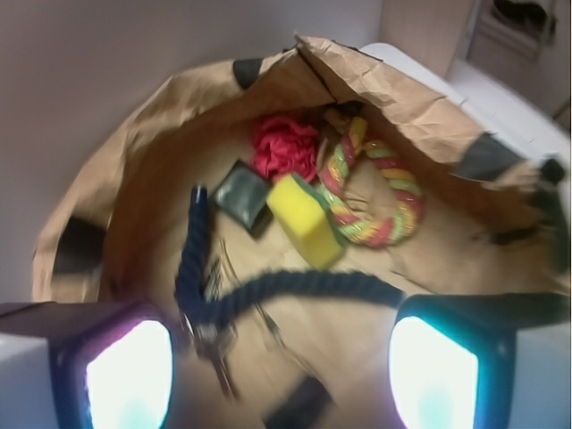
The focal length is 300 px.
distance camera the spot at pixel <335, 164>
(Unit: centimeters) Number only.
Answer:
22.4
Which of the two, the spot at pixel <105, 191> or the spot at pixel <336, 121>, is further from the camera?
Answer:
spot at pixel <336, 121>
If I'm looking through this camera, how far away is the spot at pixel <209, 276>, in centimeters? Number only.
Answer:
23.0
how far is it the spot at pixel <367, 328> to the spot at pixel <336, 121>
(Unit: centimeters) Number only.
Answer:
15.8
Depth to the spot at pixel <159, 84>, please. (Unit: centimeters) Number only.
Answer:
18.8
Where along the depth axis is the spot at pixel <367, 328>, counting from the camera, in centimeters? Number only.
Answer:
20.2
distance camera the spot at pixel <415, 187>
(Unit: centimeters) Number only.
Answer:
21.3
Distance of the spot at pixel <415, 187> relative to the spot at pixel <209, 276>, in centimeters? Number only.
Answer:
16.9
